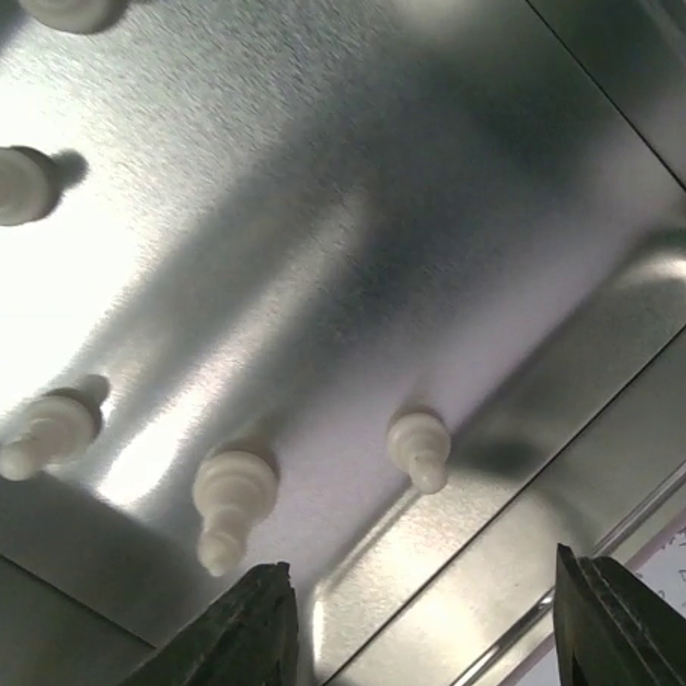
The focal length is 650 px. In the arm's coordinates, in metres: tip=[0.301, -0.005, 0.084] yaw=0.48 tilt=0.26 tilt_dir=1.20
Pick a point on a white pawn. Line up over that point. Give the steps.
White pawn: at (3, 187)
Where the gripper would land: (386, 426)
Gap right in the picture ≈ -0.075 m
Gap up in the picture ≈ 0.060 m
Picture right, in the arm's axes = (cos(yaw), sin(yaw)) = (cos(0.48), sin(0.48)) = (0.887, 0.462)
Picture up, in the arm's axes = (-sin(yaw), cos(yaw)) = (-0.462, 0.887)
Move = gap right × picture right + gap up × picture up = -0.075 × (0.887, 0.462) + 0.060 × (-0.462, 0.887) = (-0.094, 0.019) m
New position = tip + move = (0.301, -0.005) + (-0.094, 0.019) = (0.207, 0.014) m
Length of the move = √((-0.094)² + 0.019²) = 0.096 m
Lined up before the move (within 0.02 m)? 0.096 ≥ 0.02, so no
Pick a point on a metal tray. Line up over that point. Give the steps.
Metal tray: at (465, 210)
Where the gripper would land: (386, 426)
Gap right in the picture ≈ 0.021 m
Gap up in the picture ≈ 0.053 m
Picture right, in the arm's axes = (cos(yaw), sin(yaw)) = (cos(0.48), sin(0.48)) = (0.887, 0.462)
Picture up, in the arm's axes = (-sin(yaw), cos(yaw)) = (-0.462, 0.887)
Move = gap right × picture right + gap up × picture up = 0.021 × (0.887, 0.462) + 0.053 × (-0.462, 0.887) = (-0.006, 0.057) m
New position = tip + move = (0.301, -0.005) + (-0.006, 0.057) = (0.295, 0.052) m
Length of the move = √((-0.006)² + 0.057²) = 0.057 m
Lined up before the move (within 0.02 m)? 0.057 ≥ 0.02, so no
